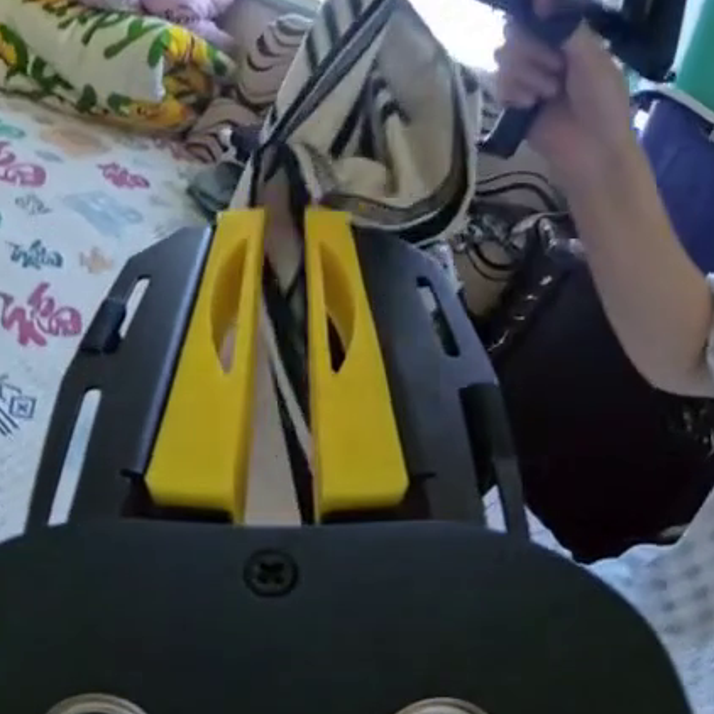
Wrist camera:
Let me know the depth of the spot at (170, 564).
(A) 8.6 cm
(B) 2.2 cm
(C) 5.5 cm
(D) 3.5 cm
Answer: (C)
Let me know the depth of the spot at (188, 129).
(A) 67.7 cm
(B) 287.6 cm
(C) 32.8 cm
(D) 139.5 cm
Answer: (D)
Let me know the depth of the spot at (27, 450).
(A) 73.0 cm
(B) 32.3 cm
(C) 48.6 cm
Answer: (C)
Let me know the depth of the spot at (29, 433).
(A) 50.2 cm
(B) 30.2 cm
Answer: (A)
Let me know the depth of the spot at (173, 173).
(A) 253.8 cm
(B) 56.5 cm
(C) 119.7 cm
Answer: (C)
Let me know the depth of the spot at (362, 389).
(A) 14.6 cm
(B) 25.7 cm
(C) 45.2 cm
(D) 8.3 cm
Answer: (D)
